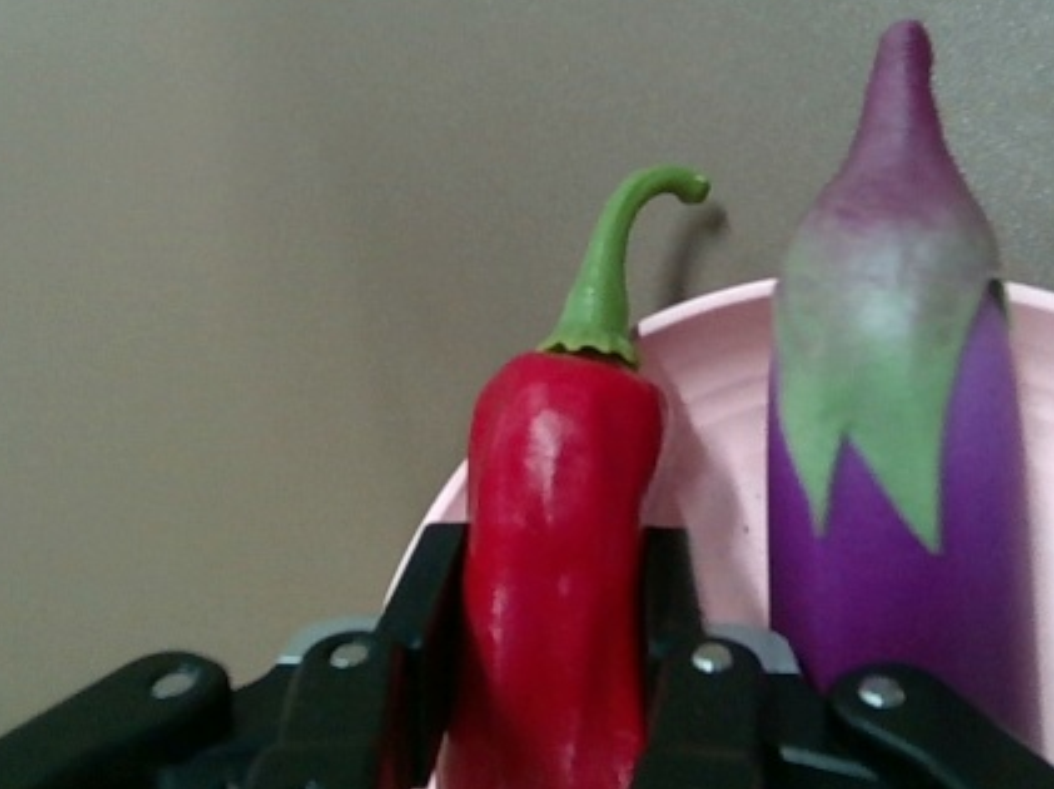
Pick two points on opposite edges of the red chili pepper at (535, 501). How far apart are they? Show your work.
Actual size ~ 2.6 cm
Edges: (469, 494), (641, 514)
Apparent size = sqrt((641 - 469)**2 + (514 - 494)**2) = 173 px
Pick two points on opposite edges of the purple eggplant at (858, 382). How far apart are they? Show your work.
Actual size ~ 3.8 cm
Edges: (770, 385), (1015, 378)
Apparent size = sqrt((1015 - 770)**2 + (385 - 378)**2) = 245 px
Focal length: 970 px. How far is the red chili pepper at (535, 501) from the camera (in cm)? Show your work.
Distance = focal length * actual size / apparent size = 970 * 2.6 / 173 = 14.6 cm
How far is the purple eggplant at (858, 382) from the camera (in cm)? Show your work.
Distance = focal length * actual size / apparent size = 970 * 3.8 / 245 = 15.0 cm
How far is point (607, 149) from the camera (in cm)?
21.6
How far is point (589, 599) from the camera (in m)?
0.134
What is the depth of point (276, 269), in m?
0.253
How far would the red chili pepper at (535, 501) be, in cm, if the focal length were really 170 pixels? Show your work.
Distance = focal length * actual size / apparent size = 170 * 2.6 / 173 = 2.6 cm
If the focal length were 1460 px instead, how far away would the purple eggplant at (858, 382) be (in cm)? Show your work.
Distance = focal length * actual size / apparent size = 1460 * 3.8 / 245 = 22.6 cm
